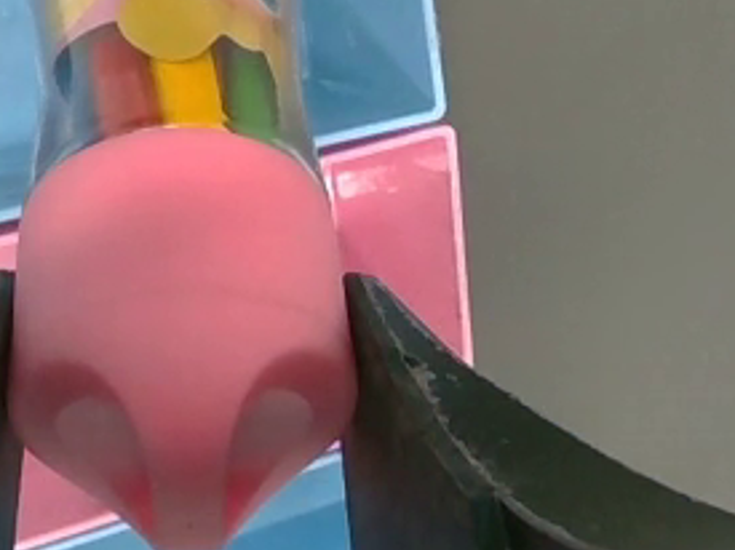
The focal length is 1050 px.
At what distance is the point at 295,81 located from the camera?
0.151 metres

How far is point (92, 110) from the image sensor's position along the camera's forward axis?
13.2 centimetres

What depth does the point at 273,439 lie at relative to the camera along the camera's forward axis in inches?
4.71

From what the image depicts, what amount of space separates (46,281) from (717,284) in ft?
1.090

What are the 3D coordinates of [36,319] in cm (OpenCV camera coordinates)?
(-3.8, 0.5, 11.7)

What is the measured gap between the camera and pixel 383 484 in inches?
4.43

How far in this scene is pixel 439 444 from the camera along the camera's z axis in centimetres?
9.2

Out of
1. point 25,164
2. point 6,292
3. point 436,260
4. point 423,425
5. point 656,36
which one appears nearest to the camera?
point 423,425

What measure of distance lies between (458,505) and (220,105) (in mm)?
69

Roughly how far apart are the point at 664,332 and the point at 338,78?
0.185 metres

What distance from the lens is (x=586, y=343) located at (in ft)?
1.276

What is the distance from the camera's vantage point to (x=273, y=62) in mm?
146

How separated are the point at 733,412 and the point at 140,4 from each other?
352mm

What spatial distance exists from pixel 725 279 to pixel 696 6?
105 mm

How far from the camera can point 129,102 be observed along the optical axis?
0.130 m

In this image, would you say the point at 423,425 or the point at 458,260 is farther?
the point at 458,260

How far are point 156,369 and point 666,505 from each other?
0.054m

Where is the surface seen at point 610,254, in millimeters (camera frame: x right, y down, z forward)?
(83, -8, 379)

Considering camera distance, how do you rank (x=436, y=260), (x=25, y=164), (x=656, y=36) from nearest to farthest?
(x=25, y=164) → (x=436, y=260) → (x=656, y=36)

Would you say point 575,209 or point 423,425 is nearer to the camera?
point 423,425

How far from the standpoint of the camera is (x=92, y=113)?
0.432 ft

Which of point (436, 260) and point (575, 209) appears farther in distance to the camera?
point (575, 209)

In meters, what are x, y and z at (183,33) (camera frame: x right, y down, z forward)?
(-0.025, -0.033, 0.138)
